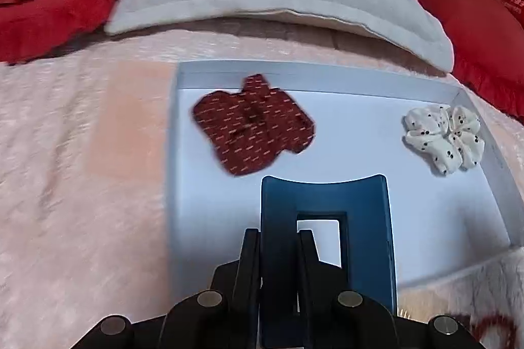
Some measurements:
### Set the gripper width for the dark red scrunchie at pixel <252, 123>: how wide is it? Roughly is fine. Reply in plain English.
I'd estimate 3 inches.

### distance the shallow white tray at pixel <492, 184> and the white dotted scrunchie at pixel <446, 136>
Roughly is fine. Reply in plain English.
Around 4 inches.

### Please compare the dark red scrunchie at pixel <252, 123> and the white dotted scrunchie at pixel <446, 136> and say which is nearer to the camera. Reply in plain English.
The dark red scrunchie, I think.

### Could you estimate how far the shallow white tray at pixel <492, 184> is from the camera? Roughly is fine. Reply in plain English.
Looks like 12 inches.

